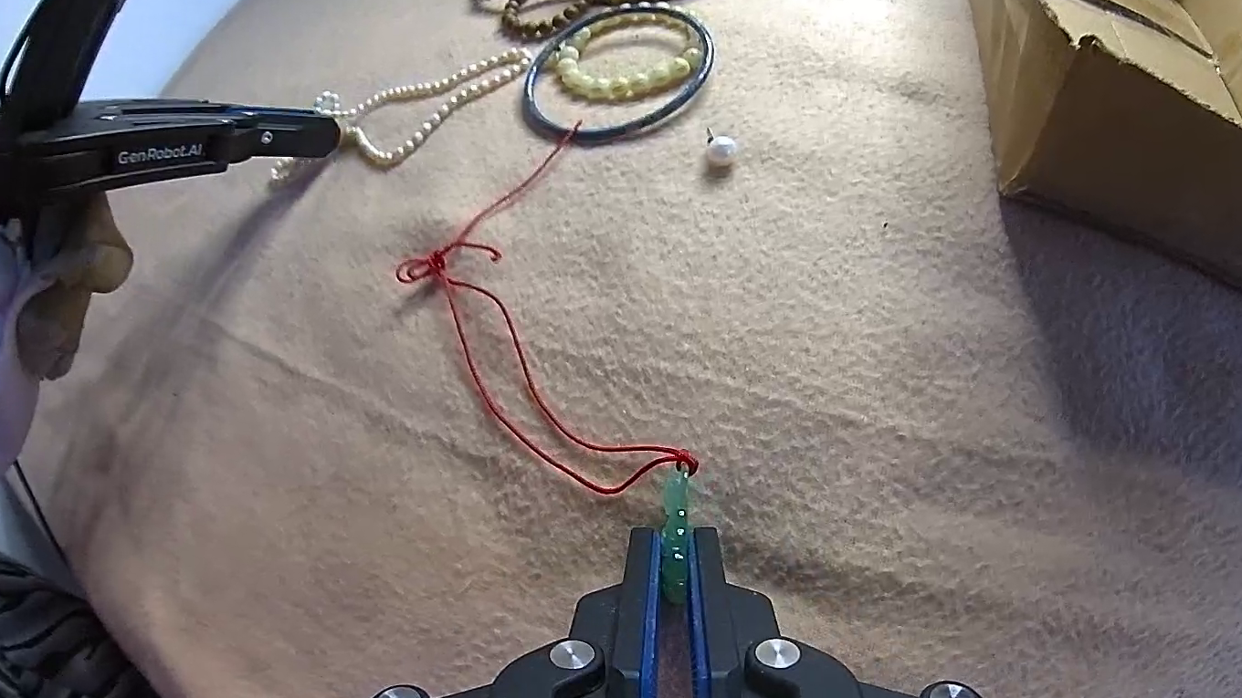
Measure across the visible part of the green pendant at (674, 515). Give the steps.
Physical size ≈ 3.1 cm
Edges: (674, 603), (675, 467)
Size in pixels = √((675 - 674)² + (603 - 467)²) = 136 px
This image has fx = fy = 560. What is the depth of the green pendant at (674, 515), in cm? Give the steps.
Distance = focal length × physical size / size in pixels = 560 × 3.1 / 136 = 12.8 cm
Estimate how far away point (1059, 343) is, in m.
0.126
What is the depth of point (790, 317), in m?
0.139
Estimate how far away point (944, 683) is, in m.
0.068
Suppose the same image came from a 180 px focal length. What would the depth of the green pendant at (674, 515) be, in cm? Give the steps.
Distance = focal length × physical size / size in pixels = 180 × 3.1 / 136 = 4.1 cm
